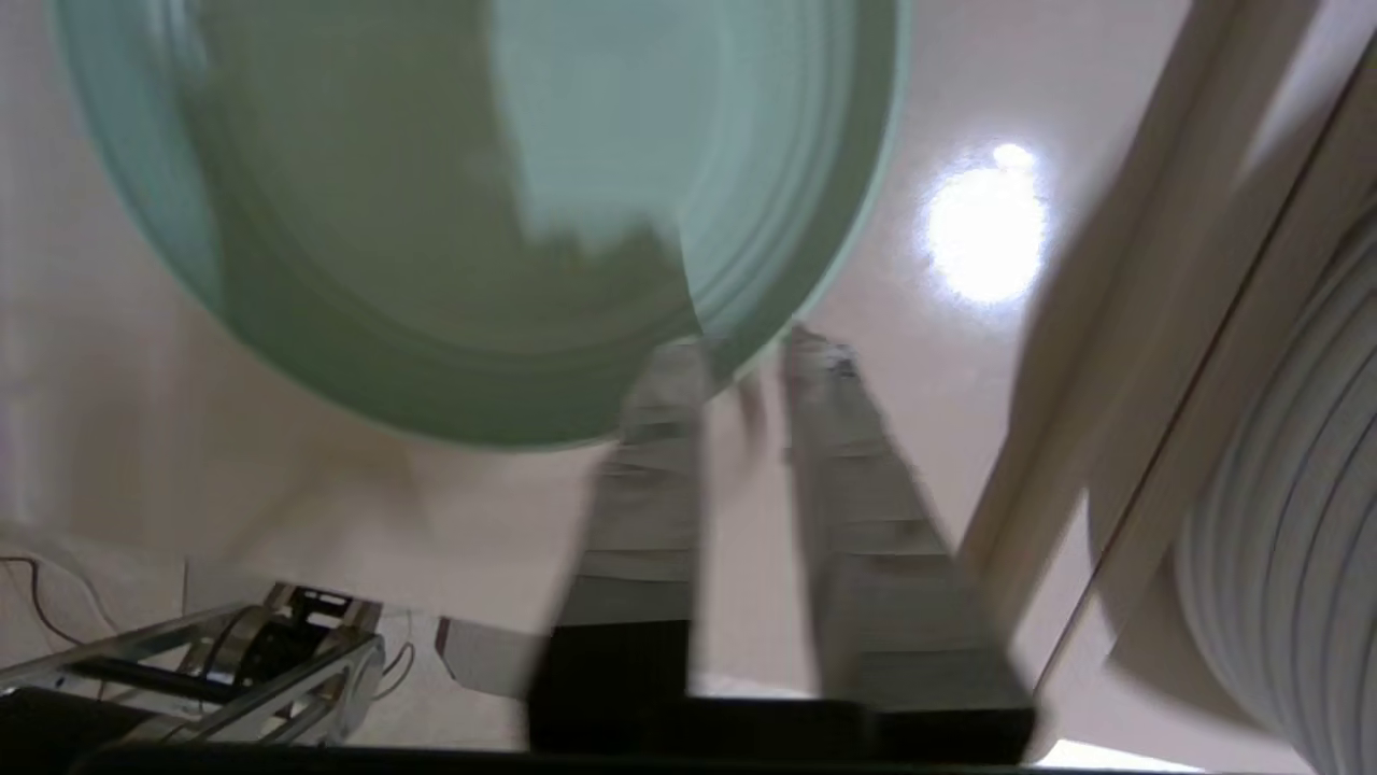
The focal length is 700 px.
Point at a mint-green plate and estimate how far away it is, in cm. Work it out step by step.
Position in the image: (470, 195)
Edge pixels: (140, 223), (857, 223)
Apparent size = 857 - 140 = 717 px
True size ≈ 18.7 cm
Depth = focal length × true size / apparent size = 700 × 18.7 / 717 = 18.3 cm
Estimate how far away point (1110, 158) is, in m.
0.181
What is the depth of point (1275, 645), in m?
0.155
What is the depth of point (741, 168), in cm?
18.3
